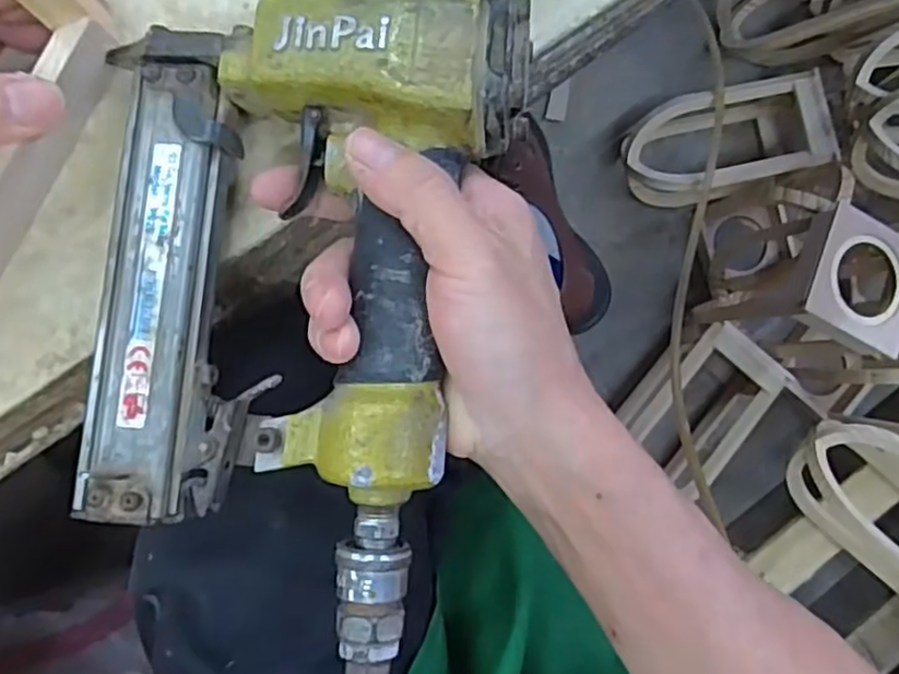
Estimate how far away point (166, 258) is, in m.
0.23
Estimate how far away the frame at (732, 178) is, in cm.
96.4
